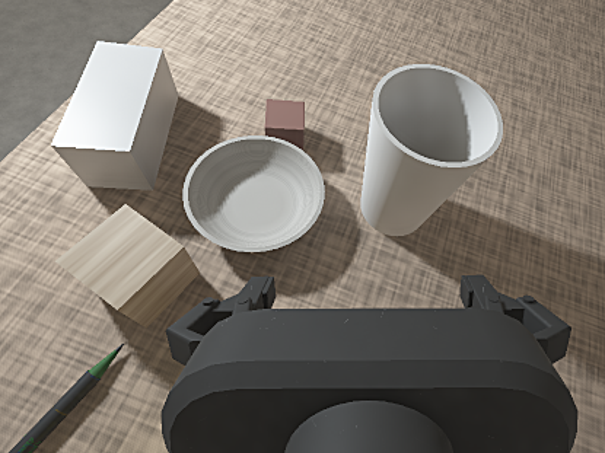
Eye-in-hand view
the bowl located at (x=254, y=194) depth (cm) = 28.0
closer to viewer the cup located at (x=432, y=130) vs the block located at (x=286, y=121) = cup
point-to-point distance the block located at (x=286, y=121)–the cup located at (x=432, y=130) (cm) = 10.6
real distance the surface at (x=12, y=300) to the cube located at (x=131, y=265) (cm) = 8.8
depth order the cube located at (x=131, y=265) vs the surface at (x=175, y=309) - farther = surface at (x=175, y=309)
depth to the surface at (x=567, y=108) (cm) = 33.8
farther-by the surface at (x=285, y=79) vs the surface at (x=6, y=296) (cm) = 8.7
